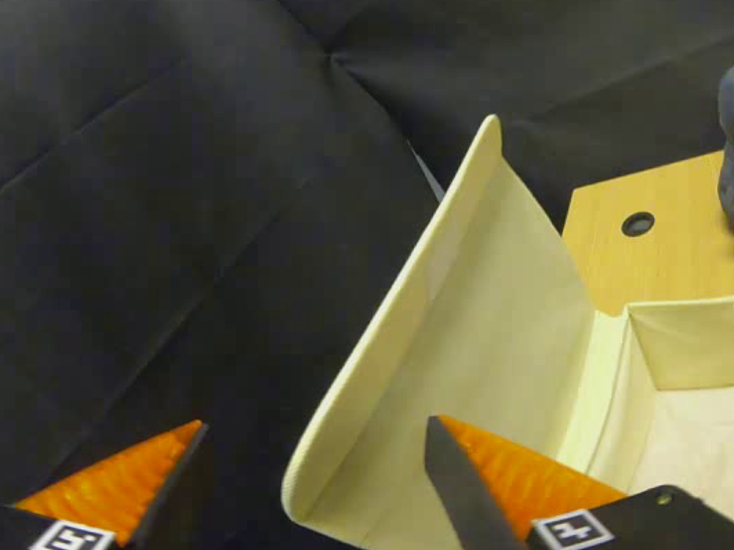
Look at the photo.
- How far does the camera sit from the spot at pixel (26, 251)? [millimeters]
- 463 millimeters from the camera.
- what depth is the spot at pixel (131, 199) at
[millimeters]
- Estimated at 566 millimeters.
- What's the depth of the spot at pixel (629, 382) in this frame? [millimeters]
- It's about 329 millimeters away.
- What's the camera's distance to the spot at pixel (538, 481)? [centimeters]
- Approximately 10.3 centimeters.
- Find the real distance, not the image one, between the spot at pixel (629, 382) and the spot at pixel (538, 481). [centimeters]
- Straight line: 29.1 centimeters.
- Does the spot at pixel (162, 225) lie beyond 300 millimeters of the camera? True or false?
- true
